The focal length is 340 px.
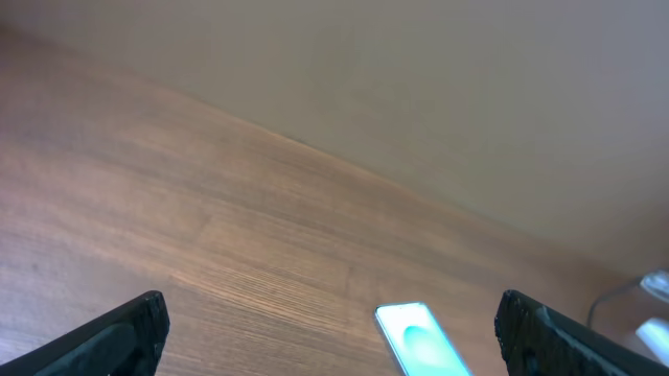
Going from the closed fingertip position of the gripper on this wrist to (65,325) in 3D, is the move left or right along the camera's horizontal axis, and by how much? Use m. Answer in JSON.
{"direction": "left", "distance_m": 0.176}

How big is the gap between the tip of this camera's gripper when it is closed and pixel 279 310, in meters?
0.22

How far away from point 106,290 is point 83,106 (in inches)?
11.89

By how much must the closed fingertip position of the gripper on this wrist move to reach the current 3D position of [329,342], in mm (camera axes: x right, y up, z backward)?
(-4, -99, -197)

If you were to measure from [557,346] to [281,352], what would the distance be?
0.23 meters

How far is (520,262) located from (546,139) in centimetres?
22.4

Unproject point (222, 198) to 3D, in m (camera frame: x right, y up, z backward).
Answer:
(-0.131, -0.012, -0.393)

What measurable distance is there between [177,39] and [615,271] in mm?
988

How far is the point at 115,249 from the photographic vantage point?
0.923 feet

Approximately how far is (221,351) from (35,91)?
1.352 feet

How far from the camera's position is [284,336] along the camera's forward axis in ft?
0.92

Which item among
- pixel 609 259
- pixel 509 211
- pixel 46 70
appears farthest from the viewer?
pixel 609 259

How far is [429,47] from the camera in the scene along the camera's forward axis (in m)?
0.53

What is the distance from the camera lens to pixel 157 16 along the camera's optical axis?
0.52 meters

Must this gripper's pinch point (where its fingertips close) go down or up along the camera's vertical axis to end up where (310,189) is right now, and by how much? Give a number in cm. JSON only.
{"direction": "up", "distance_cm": 3.2}

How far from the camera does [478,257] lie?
529 millimetres

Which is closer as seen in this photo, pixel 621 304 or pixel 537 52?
pixel 537 52

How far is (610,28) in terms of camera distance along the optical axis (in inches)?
20.11

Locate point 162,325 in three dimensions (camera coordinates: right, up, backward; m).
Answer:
(-0.048, -0.038, -0.092)

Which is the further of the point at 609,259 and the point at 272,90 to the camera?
the point at 609,259

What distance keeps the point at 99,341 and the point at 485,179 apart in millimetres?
666

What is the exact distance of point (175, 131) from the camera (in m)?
0.47

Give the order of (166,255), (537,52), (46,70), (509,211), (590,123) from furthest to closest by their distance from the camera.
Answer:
1. (509,211)
2. (590,123)
3. (537,52)
4. (46,70)
5. (166,255)

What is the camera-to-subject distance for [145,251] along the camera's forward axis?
292mm

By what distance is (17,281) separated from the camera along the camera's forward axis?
0.23m

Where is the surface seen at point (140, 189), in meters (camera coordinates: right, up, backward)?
(-0.203, -0.001, -0.352)

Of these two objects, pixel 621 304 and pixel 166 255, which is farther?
pixel 621 304
